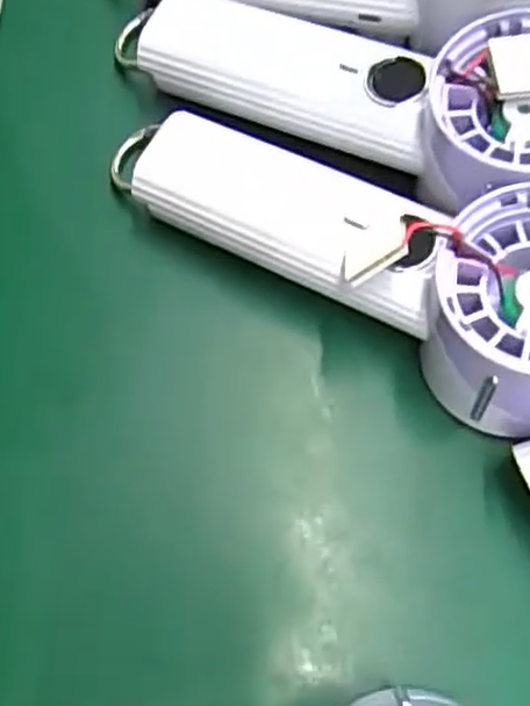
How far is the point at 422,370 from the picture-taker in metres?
0.270

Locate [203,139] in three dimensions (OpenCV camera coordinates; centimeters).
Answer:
(-2.3, -8.0, 28.6)

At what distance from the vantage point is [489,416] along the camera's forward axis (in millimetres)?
254

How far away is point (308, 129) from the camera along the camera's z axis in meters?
0.288

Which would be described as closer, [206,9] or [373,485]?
[373,485]

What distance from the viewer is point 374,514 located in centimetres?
26.2

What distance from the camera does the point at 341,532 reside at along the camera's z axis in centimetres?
26.1

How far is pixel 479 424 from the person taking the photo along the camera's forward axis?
0.261 metres

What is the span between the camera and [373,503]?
263 mm

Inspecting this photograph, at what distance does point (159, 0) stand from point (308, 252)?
0.139m

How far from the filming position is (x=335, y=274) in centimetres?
25.7

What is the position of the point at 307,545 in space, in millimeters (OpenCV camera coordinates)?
(14, 66, 261)

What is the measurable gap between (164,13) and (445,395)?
190mm

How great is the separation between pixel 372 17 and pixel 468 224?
0.359 feet

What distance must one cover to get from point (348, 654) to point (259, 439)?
0.257 ft

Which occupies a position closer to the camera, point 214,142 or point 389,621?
point 389,621

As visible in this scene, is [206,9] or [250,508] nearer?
[250,508]

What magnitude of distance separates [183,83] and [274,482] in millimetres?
159

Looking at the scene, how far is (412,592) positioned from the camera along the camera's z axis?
0.258m

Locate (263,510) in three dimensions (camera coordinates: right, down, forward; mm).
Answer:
(-1, 55, 267)

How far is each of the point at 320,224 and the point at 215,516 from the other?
10.8 cm
